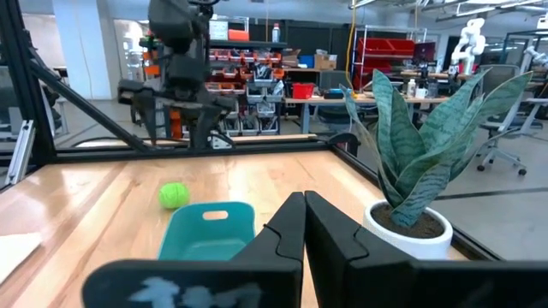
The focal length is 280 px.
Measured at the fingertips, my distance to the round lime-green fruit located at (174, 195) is 402 millimeters.
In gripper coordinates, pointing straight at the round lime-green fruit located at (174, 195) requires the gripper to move down.
